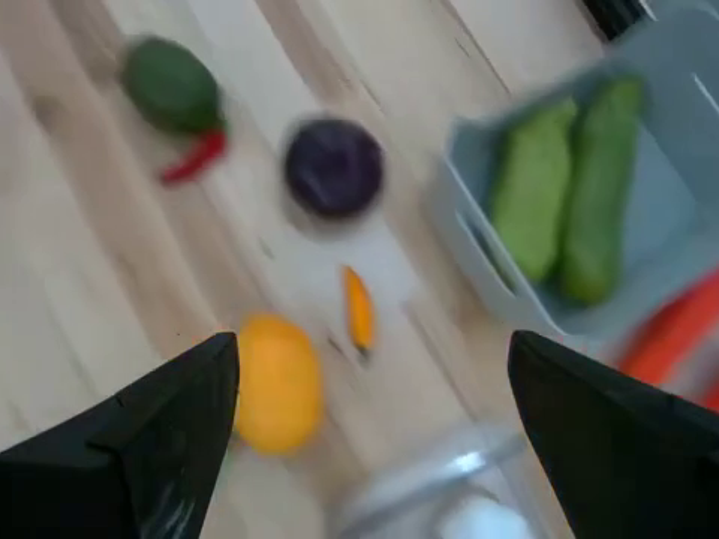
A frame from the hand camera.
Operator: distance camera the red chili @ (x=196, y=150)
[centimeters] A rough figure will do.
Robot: 33 cm
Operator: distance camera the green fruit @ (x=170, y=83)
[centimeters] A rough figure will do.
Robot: 29 cm
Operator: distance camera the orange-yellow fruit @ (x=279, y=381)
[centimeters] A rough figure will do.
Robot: 26 cm
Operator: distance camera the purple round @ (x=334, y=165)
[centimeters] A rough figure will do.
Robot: 28 cm
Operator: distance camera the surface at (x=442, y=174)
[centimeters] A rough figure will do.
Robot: 28 cm
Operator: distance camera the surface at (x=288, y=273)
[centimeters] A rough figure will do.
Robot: 32 cm
